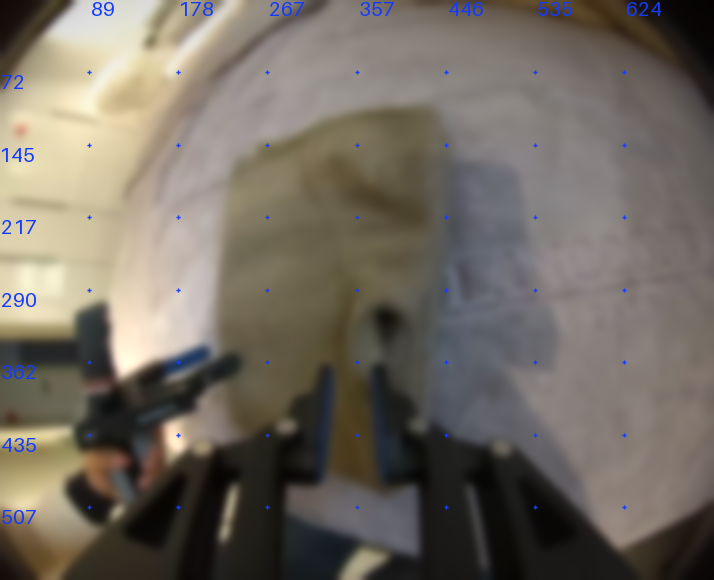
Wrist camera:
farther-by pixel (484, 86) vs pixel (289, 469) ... 103 millimeters
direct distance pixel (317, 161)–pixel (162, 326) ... 404 millimeters
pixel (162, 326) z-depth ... 399 millimeters
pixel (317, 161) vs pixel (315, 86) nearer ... Pixel (317, 161)
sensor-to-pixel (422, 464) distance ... 59 millimeters
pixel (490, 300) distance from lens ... 157 millimeters
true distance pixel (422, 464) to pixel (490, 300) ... 127 millimeters
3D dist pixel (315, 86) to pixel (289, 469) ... 370 millimeters
